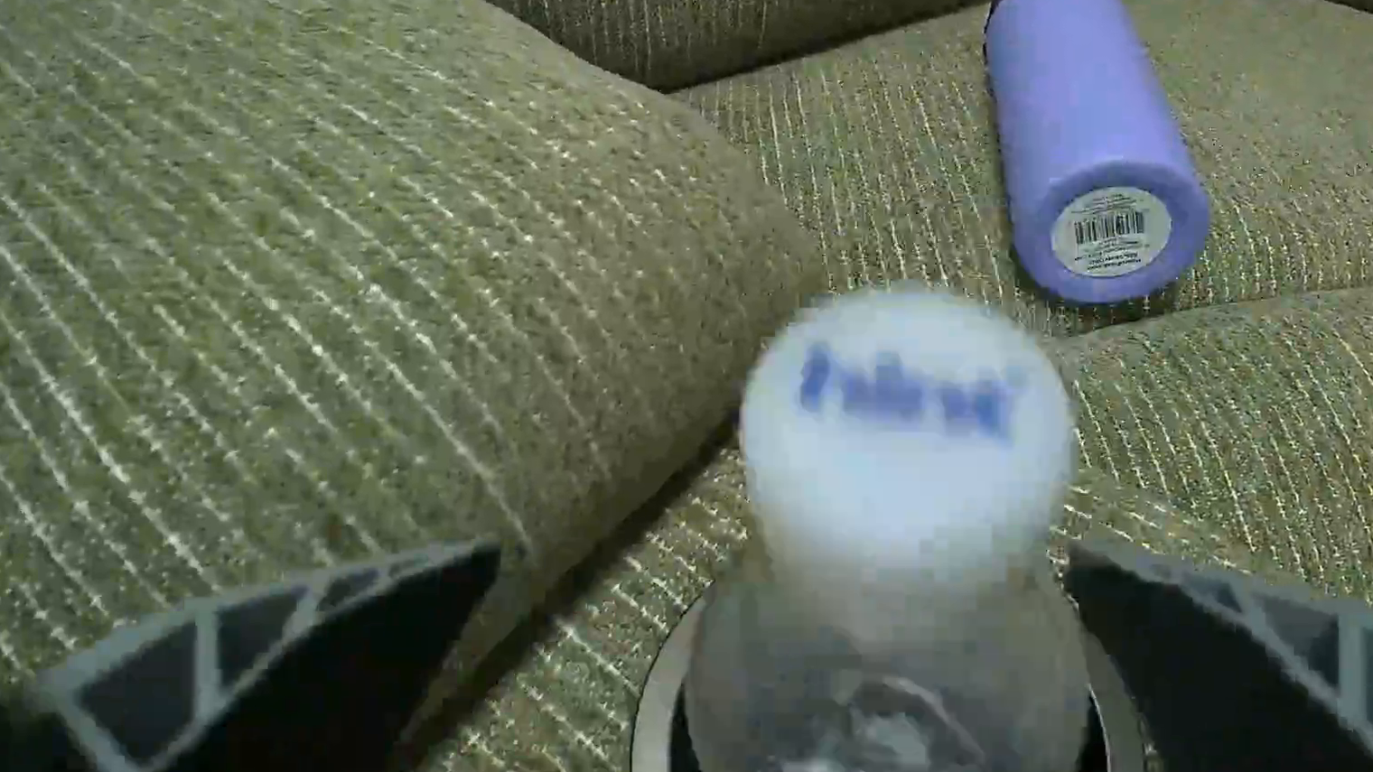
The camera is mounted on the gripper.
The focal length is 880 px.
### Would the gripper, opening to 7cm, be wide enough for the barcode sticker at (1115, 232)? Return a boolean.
true

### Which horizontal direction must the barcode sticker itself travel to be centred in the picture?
left

